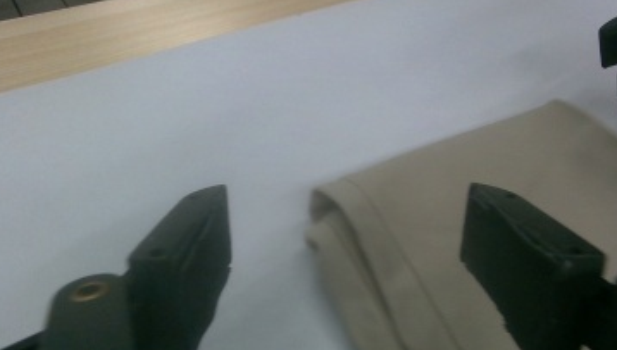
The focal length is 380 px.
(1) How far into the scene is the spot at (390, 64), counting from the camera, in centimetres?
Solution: Approximately 23.3 cm.
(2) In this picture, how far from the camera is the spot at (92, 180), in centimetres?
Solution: Approximately 16.0 cm.
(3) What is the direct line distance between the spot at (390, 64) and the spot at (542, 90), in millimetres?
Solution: Approximately 97 mm.
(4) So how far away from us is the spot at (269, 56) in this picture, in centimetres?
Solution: Approximately 22.5 cm.
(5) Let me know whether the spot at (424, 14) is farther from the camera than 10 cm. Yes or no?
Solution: Yes.
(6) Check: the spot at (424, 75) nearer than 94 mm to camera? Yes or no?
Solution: No.
